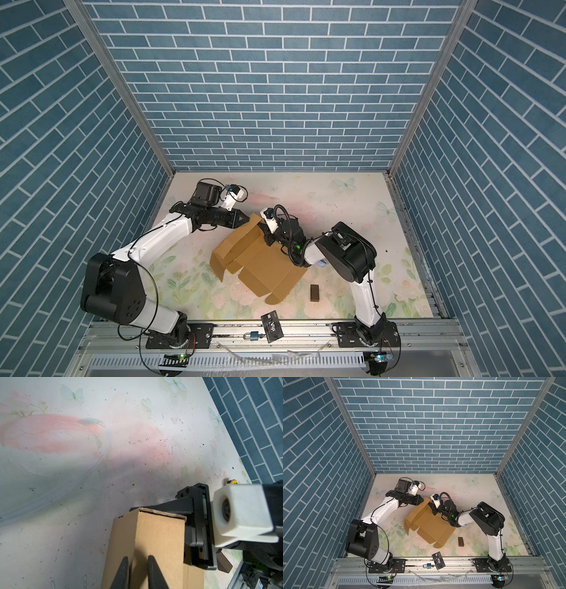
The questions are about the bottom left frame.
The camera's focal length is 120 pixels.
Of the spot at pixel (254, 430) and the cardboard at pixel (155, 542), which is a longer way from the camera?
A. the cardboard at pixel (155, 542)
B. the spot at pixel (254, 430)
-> B.
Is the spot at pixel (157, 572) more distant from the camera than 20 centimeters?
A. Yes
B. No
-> B.
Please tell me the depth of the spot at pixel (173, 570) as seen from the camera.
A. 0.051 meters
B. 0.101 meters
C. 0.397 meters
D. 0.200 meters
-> B.
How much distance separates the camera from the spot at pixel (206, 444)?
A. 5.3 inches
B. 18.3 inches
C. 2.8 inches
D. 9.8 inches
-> B.
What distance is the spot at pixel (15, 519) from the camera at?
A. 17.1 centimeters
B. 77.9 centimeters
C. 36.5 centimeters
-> A.
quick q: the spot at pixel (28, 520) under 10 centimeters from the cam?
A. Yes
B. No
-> B.
